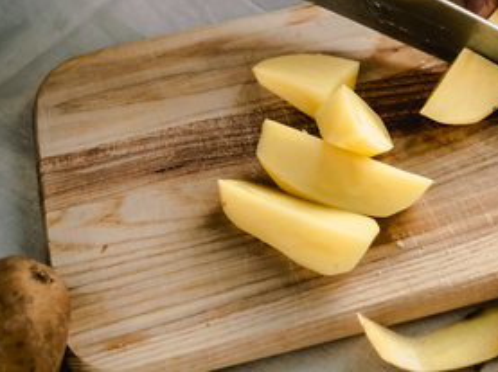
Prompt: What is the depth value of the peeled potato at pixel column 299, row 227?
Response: Roughly 50.9 cm.

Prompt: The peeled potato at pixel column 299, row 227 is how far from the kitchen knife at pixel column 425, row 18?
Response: Roughly 11.3 cm.

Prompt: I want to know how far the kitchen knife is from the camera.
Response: Roughly 56.3 cm.

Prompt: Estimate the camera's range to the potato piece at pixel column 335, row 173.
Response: Roughly 52.9 cm.

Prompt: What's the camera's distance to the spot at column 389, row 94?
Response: Roughly 57.7 cm.

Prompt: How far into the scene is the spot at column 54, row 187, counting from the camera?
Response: Roughly 54.7 cm.

